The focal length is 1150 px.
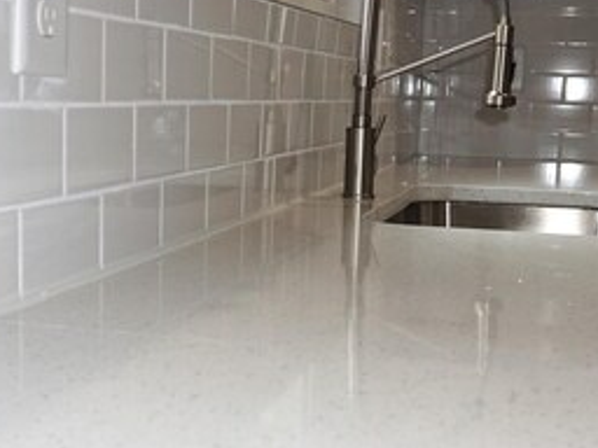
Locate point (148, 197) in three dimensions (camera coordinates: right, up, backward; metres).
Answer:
(-0.16, 0.03, -1.22)

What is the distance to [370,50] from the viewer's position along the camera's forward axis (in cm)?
193

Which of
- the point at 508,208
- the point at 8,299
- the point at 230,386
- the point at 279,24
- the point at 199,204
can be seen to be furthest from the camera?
the point at 508,208

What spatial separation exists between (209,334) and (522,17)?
8.08 ft

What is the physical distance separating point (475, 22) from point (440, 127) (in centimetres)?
30

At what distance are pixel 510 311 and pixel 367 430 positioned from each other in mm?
399

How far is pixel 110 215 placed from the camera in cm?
112

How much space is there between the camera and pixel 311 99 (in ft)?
6.41

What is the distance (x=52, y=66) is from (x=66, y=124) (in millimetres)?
66

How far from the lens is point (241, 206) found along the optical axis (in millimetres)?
1573

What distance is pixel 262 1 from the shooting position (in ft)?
5.30

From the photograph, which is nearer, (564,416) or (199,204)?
(564,416)

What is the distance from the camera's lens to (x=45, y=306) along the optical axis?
94cm

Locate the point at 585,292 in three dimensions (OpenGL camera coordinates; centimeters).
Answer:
(27, -7, -108)

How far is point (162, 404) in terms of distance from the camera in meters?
0.65

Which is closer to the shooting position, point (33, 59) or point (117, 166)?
point (33, 59)

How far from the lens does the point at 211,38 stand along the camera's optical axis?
1.41 meters

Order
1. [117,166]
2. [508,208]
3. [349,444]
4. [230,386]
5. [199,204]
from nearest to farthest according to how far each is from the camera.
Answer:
[349,444]
[230,386]
[117,166]
[199,204]
[508,208]

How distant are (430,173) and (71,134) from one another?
160 cm

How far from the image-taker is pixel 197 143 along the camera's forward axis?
1.38 metres

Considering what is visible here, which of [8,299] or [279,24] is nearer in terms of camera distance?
[8,299]

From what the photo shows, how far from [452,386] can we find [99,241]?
48cm

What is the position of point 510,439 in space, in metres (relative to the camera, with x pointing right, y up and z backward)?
(0.11, -0.11, -0.60)
